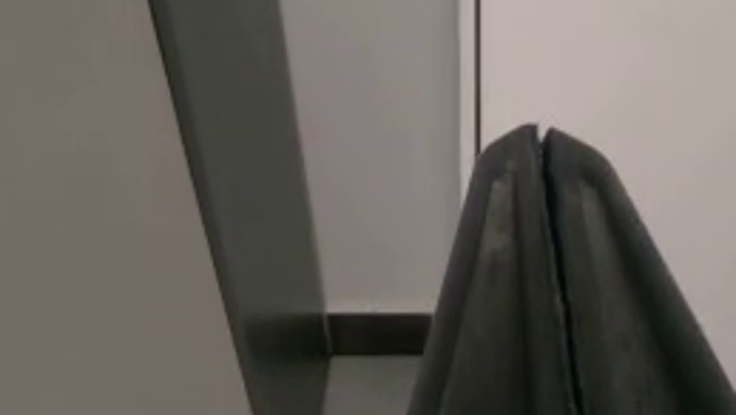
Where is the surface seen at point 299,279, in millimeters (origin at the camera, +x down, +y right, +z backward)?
(79, -73, -1032)

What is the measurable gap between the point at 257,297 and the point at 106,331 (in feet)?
0.414

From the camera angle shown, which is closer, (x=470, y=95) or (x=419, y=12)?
(x=470, y=95)

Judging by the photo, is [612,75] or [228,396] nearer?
[612,75]

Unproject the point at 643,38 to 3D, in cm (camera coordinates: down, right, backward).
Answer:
(-10.5, 17.1, -57.1)

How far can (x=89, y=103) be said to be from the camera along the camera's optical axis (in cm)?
65.1

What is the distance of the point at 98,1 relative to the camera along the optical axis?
0.596 m

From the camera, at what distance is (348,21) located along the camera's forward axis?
921mm

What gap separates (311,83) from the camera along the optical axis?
38.30 inches

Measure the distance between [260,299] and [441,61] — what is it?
29.8 cm

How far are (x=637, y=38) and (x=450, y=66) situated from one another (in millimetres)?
385

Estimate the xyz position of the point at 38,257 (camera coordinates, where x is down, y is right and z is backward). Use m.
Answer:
(0.039, -0.254, -0.757)

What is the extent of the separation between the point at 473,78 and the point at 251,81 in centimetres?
26.3

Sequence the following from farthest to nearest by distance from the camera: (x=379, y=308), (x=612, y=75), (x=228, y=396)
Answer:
(x=379, y=308) → (x=228, y=396) → (x=612, y=75)

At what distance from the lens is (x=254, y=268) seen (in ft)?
2.706

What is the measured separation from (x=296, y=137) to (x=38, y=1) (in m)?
0.427

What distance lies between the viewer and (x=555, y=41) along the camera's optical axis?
579 mm

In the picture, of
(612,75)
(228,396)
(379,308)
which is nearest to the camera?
(612,75)

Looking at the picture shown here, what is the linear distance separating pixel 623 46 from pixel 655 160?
9.6 cm

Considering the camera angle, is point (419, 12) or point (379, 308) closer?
point (419, 12)

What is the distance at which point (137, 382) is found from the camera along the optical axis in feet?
2.797

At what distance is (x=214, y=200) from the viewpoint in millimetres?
703

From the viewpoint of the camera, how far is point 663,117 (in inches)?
23.97
